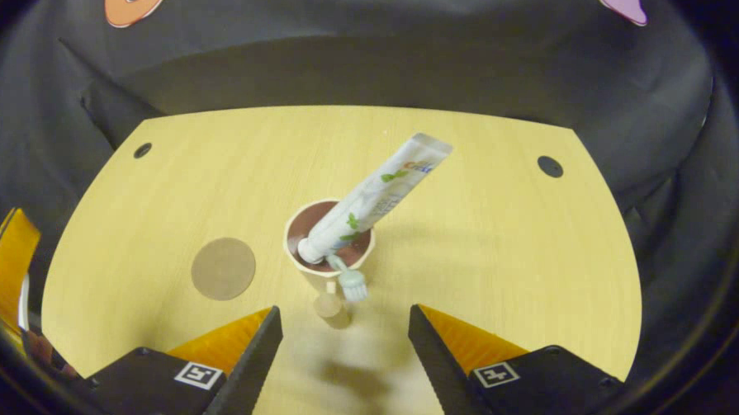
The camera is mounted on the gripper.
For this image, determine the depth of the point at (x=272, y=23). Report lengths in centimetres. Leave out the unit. 33
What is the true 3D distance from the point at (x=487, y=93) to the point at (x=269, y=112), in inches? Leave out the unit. 16
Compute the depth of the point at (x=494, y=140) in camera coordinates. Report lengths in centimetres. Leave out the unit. 41
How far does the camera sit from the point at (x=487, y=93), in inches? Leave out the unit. 16
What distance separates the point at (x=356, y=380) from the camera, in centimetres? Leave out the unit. 21
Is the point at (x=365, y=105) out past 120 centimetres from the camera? Nope.
